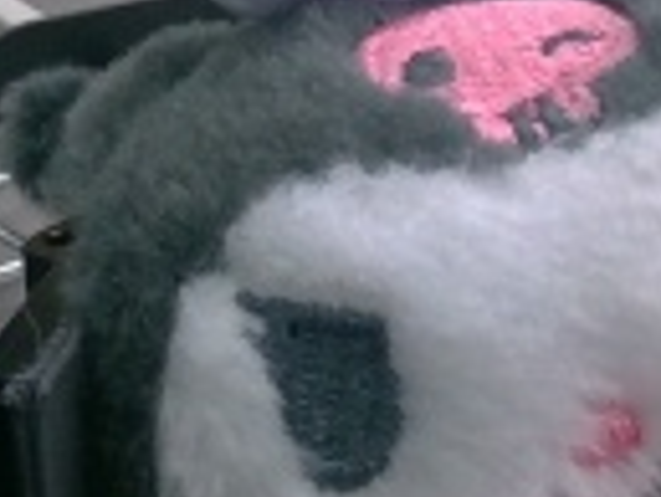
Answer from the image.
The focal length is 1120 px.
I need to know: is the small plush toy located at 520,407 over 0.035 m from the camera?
Yes.

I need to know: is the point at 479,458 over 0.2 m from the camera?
No.

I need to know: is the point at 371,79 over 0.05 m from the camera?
Yes.

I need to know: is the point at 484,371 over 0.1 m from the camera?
No.

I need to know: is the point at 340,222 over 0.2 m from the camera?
No.

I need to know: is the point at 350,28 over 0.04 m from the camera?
Yes.

